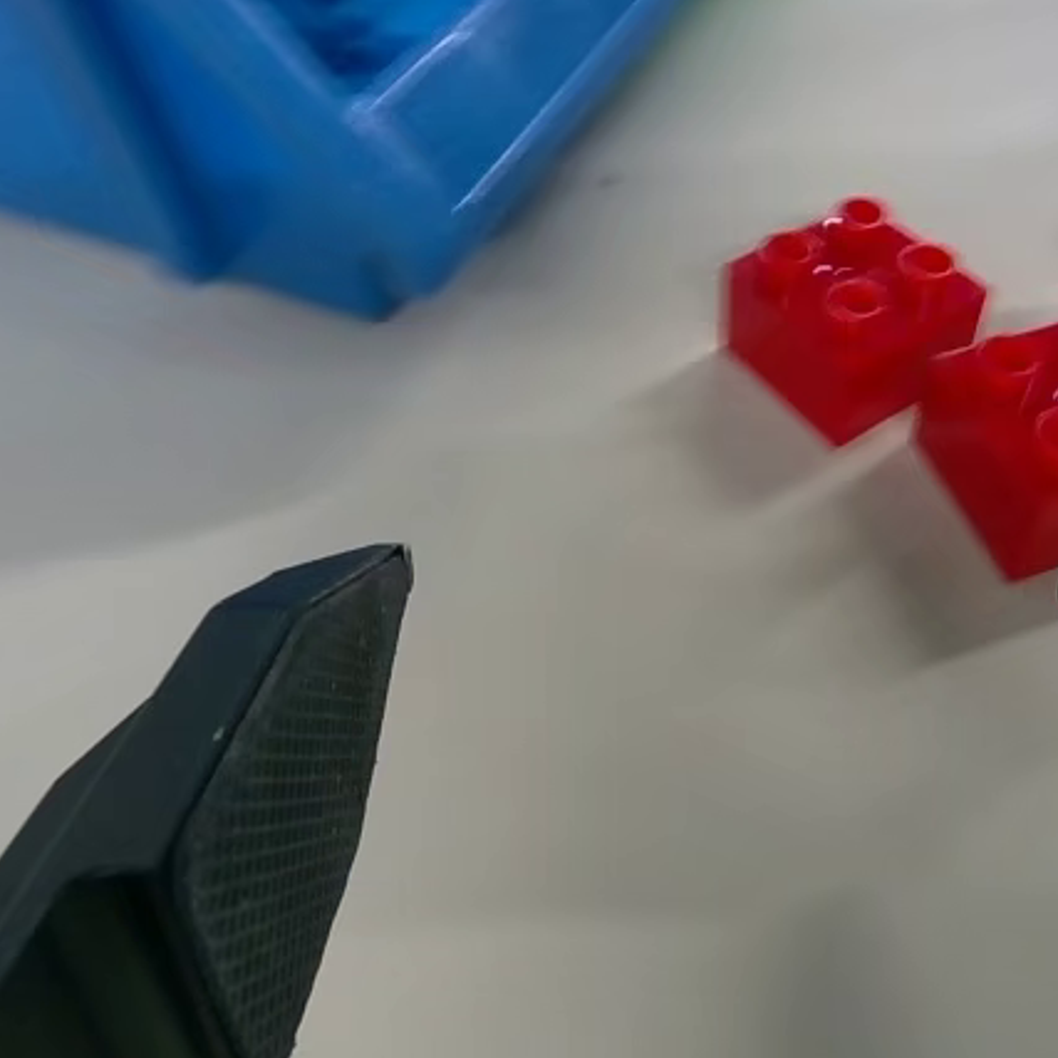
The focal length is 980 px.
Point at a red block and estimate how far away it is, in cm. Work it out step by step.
Position in the image: (843, 308)
Endpoints: (774, 387), (910, 236)
Size in pixels = √((910 - 774)² + (387 - 236)²) = 203 px
True size ≈ 3.4 cm
Depth = focal length · true size / size in pixels = 980 · 3.4 / 203 = 16.4 cm
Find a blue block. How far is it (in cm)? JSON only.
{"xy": [298, 110], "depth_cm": 14.6}
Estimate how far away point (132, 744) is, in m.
0.06
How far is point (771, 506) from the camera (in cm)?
16.4
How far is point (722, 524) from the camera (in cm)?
16.3
